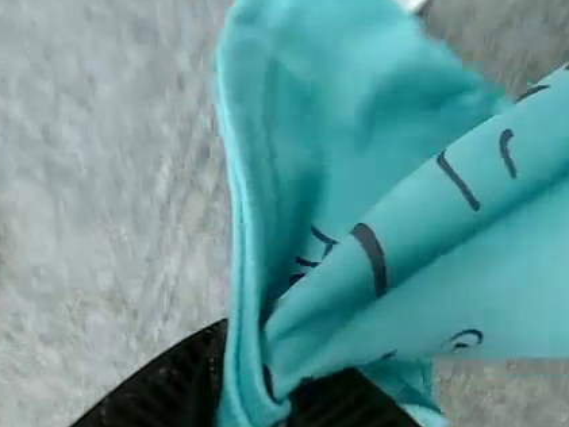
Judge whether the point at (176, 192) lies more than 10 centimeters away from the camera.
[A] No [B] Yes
B
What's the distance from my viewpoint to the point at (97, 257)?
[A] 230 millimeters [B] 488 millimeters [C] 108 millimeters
A
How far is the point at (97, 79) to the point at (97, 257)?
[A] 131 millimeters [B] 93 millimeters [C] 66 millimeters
C
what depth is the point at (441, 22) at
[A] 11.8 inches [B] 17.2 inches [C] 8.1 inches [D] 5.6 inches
C
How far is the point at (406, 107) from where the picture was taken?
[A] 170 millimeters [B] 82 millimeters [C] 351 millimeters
A
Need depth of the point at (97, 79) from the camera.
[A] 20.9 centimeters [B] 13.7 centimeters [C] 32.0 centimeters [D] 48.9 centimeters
A
